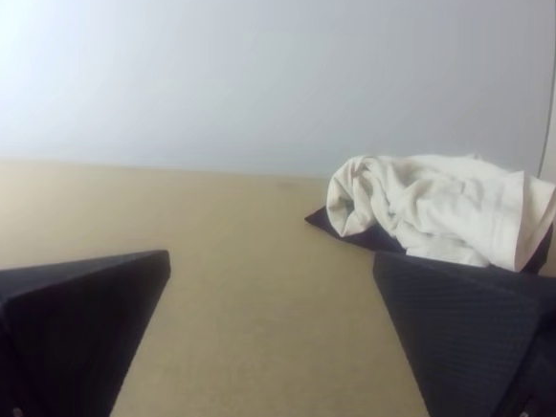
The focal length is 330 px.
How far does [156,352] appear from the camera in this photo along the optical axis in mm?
227

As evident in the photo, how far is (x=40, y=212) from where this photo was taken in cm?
40.9

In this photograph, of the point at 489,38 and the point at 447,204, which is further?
the point at 489,38

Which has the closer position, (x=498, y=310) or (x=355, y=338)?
(x=498, y=310)

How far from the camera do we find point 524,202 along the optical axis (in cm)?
24.2

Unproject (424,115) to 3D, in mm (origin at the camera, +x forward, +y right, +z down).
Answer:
(591, 294, -181)

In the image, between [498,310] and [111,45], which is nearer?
[498,310]

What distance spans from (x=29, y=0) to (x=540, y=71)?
1.272 meters

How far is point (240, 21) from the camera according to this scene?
55.0 cm

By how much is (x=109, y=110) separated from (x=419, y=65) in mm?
673

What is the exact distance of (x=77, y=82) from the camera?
63.2cm

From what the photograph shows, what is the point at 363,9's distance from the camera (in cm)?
51.9

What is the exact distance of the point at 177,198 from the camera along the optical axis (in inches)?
18.83

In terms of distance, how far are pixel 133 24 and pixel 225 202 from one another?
44.8 centimetres

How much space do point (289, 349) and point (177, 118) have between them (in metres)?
0.550

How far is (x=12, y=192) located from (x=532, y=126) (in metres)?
1.093

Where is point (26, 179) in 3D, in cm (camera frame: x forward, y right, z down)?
(52.7, -51.5, -4.6)

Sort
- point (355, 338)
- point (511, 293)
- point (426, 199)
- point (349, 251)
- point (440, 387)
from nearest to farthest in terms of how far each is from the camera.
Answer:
point (511, 293), point (440, 387), point (355, 338), point (426, 199), point (349, 251)

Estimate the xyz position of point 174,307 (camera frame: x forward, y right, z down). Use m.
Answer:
(0.276, -0.092, 0.090)

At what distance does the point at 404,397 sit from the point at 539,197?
0.733 ft

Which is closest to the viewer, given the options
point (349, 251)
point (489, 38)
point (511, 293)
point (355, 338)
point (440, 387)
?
point (511, 293)

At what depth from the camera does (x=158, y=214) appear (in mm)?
432

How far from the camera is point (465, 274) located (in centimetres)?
6.5
